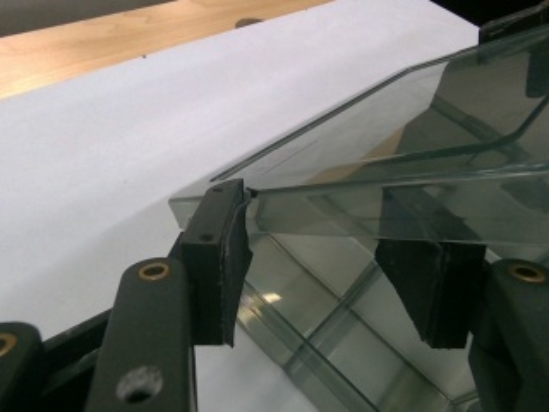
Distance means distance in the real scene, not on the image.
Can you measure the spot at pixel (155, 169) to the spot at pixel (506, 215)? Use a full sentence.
The direct distance between the spot at pixel (155, 169) and the spot at pixel (506, 215) works out to 19.0 centimeters.

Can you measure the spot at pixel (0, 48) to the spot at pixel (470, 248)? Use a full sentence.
The direct distance between the spot at pixel (0, 48) and the spot at pixel (470, 248) works out to 35.6 centimeters.

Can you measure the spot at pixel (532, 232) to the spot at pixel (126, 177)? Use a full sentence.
The direct distance between the spot at pixel (532, 232) and the spot at pixel (126, 177) works out to 19.5 centimeters.

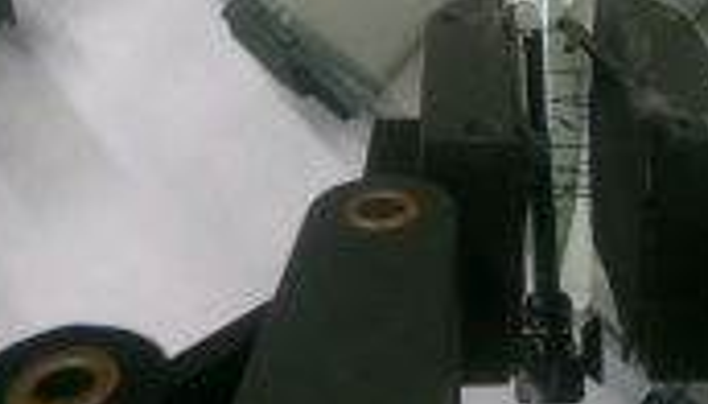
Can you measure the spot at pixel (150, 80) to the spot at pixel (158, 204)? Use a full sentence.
The direct distance between the spot at pixel (150, 80) and the spot at pixel (158, 204) works out to 3.4 centimeters.

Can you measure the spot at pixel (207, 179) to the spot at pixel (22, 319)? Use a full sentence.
The direct distance between the spot at pixel (207, 179) and the spot at pixel (22, 319) works out to 6.2 centimeters.

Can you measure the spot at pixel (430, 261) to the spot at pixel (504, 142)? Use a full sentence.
The direct distance between the spot at pixel (430, 261) and the spot at pixel (504, 142) works out to 1.5 centimeters.

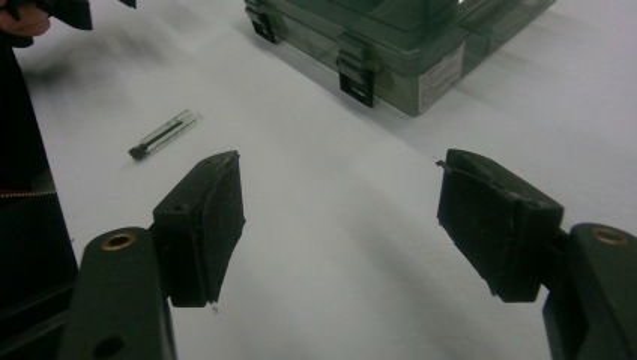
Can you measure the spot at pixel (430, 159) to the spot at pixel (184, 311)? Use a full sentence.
The direct distance between the spot at pixel (430, 159) and the spot at pixel (184, 311) works out to 14.7 centimeters.

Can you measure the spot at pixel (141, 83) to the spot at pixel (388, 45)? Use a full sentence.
The direct distance between the spot at pixel (141, 83) and the spot at pixel (388, 45) works out to 23.6 centimeters.

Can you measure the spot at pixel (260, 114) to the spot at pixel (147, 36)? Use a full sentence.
The direct distance between the spot at pixel (260, 114) and the spot at pixel (147, 36) works out to 21.4 centimeters.

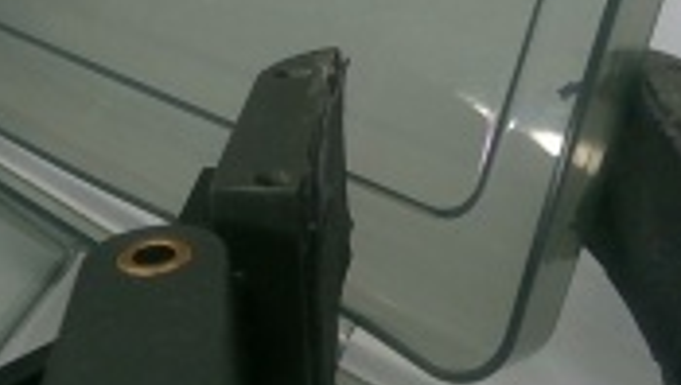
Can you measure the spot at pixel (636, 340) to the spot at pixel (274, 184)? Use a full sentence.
The direct distance between the spot at pixel (636, 340) and the spot at pixel (274, 184) works out to 6.8 centimeters.

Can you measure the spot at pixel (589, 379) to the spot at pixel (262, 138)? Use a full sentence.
The direct distance between the spot at pixel (589, 379) and the spot at pixel (262, 138) works out to 6.4 centimeters.

